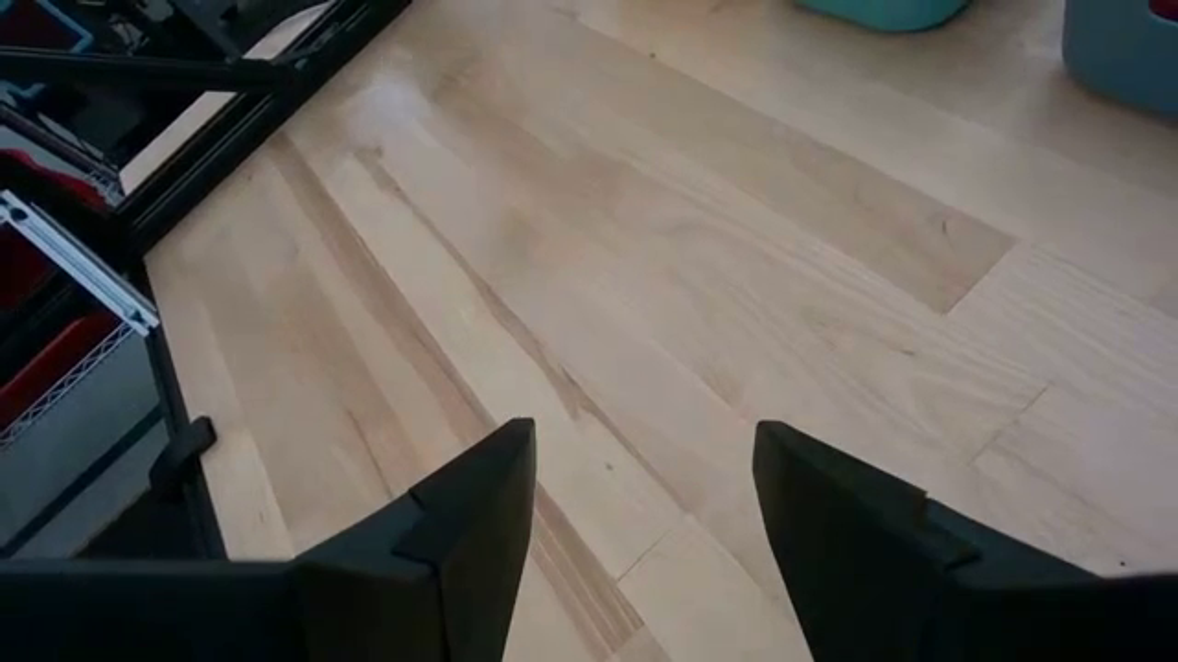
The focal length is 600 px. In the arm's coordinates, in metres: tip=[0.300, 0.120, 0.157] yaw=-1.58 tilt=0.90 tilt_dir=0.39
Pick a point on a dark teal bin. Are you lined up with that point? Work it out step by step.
Dark teal bin: pixel (1118, 37)
Going straight down, the gripper lands at: (795, 538)
Gap right in the image ≈ 0.156 m
Gap up in the image ≈ 0.184 m
Image right, in the arm's axes = (cos(yaw), sin(yaw)) = (cos(-1.58), sin(-1.58)) = (-0.009, -1.000)
Image up, in the arm's axes = (-sin(yaw), cos(yaw)) = (1.000, -0.009)
Move = gap right × image right + gap up × image up = 0.156 × (-0.009, -1.000) + 0.184 × (1.000, -0.009) = (0.183, -0.158) m
New position = tip + move = (0.300, 0.120) + (0.183, -0.158) = (0.483, -0.038) m
Distance to move = √(0.183² + (-0.158)²) = 0.242 m
Lined up (within 0.02 m)? 0.242 ≥ 0.02, so no
